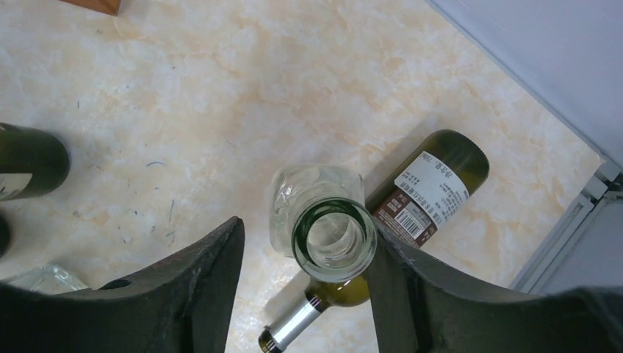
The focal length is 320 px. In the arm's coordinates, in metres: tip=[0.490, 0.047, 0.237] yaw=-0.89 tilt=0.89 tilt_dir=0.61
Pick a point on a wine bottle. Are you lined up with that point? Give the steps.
Wine bottle: pixel (33, 152)
Where the gripper would land, going straight down: (303, 222)
Gap right in the picture ≈ -0.244 m
Gap up in the picture ≈ 0.046 m
Picture right, in the arm's axes = (cos(yaw), sin(yaw)) = (cos(-0.89), sin(-0.89)) = (0.629, -0.777)
Picture up, in the arm's axes = (-sin(yaw), cos(yaw)) = (0.777, 0.629)
Move = gap right × picture right + gap up × picture up = -0.244 × (0.629, -0.777) + 0.046 × (0.777, 0.629) = (-0.118, 0.219) m
Goal = tip + move = (0.490, 0.047) + (-0.118, 0.219) = (0.372, 0.266) m
Distance to move = √((-0.118)² + 0.219²) = 0.249 m
Lined up (within 0.02 m)? 0.249 ≥ 0.02, so no
